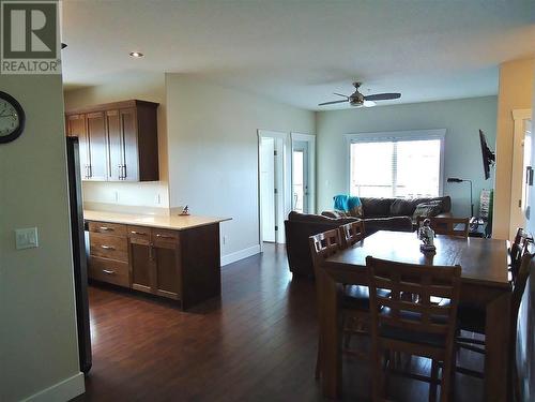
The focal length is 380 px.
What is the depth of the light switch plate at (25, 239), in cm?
227.7
